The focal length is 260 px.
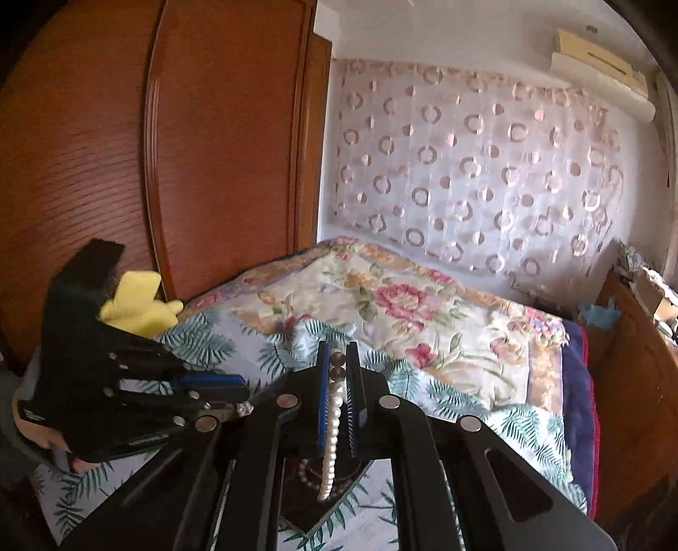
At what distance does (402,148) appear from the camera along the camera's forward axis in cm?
171.5

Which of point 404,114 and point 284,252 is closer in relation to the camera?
point 284,252

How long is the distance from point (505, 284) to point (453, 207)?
0.69 meters

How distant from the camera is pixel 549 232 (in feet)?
4.37

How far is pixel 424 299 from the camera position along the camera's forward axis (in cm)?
106.7

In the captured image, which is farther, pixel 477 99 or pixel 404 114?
pixel 404 114

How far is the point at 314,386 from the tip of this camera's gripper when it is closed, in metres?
0.04

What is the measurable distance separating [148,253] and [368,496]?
3.105 feet

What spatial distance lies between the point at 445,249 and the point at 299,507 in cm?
194.3

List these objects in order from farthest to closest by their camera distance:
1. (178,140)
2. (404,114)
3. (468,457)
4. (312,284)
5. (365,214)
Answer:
(365,214) → (404,114) → (312,284) → (178,140) → (468,457)

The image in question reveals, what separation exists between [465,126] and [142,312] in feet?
6.59

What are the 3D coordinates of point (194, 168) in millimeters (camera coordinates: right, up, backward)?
(-510, 416, -762)

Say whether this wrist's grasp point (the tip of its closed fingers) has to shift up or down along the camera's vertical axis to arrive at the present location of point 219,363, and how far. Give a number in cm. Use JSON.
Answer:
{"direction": "down", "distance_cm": 7.5}

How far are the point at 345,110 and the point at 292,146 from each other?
3.554 ft

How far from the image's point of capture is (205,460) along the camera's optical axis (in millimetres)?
49

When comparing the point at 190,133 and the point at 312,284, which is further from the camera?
the point at 312,284

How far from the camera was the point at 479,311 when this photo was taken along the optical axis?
101.0cm

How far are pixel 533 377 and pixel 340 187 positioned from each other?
77.77 inches

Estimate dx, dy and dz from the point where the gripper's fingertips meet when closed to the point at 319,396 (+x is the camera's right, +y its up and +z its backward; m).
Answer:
(-0.007, 0.000, 0.048)

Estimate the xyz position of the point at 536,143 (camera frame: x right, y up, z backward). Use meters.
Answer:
(1.321, 0.947, -1.155)

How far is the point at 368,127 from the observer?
5.842ft

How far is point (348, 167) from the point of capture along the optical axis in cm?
201.7

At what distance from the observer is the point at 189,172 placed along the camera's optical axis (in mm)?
751

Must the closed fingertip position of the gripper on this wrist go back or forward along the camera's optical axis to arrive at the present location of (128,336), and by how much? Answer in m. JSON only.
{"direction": "forward", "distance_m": 0.031}

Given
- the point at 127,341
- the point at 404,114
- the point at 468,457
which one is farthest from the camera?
the point at 404,114

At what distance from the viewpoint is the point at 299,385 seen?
8.9 cm

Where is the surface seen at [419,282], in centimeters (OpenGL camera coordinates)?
(38.0, 1.4, -117.7)
